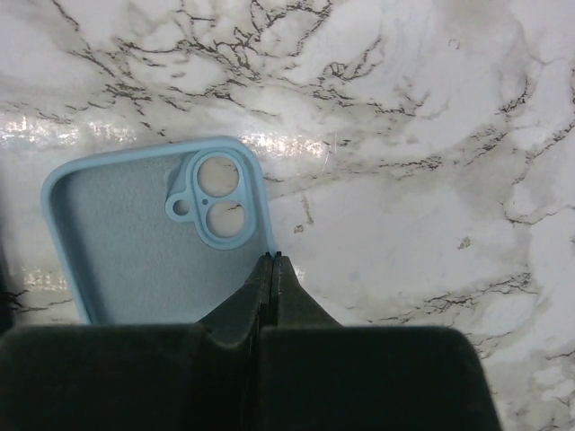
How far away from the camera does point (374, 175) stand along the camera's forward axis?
15.8cm

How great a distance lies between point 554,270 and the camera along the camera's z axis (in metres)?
0.20

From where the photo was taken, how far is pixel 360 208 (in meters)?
0.16

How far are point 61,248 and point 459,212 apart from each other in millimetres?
177

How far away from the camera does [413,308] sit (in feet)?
0.60

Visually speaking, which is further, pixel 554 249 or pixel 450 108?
pixel 554 249

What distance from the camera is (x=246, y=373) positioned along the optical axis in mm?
50

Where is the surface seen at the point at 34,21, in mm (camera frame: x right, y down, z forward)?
(-84, -64, 114)

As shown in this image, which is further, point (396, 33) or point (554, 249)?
point (554, 249)

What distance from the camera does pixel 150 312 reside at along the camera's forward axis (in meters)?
0.15

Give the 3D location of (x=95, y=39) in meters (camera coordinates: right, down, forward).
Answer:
(-0.067, -0.061, 0.119)

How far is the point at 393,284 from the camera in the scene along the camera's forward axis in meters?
0.18

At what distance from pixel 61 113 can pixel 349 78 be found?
10.9cm

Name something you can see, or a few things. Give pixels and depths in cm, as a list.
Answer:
- empty light blue phone case (136, 243): 14.0 cm

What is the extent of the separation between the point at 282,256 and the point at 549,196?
14.8 cm

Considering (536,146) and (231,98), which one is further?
(536,146)

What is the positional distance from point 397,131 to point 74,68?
0.13 m

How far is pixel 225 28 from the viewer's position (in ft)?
0.42
